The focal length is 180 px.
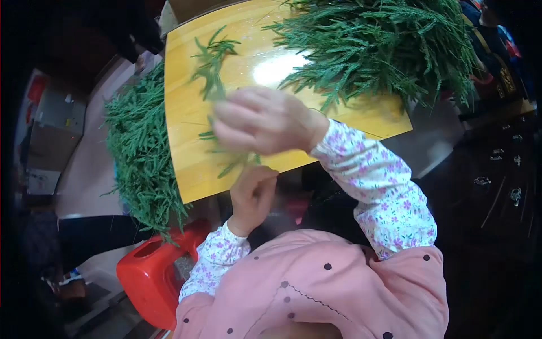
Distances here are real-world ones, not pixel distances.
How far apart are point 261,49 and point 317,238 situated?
1.498 ft

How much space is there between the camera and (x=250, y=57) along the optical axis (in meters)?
0.348

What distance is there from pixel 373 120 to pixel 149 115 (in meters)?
0.676

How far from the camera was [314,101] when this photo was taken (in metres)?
0.358

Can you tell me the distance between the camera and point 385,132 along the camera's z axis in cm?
35.0

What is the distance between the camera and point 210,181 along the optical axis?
0.349 m

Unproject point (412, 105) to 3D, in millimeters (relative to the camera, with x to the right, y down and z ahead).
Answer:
(848, -430, 814)

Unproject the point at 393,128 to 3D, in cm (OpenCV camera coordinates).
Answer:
(27.9, -10.7, 35.0)

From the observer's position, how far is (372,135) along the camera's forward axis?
0.351 metres

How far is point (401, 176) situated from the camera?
0.217 m

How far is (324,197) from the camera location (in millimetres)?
429

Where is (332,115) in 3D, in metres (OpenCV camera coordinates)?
(0.114, -0.125, 0.353)

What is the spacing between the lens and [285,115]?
0.556 feet

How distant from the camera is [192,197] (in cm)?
34.9
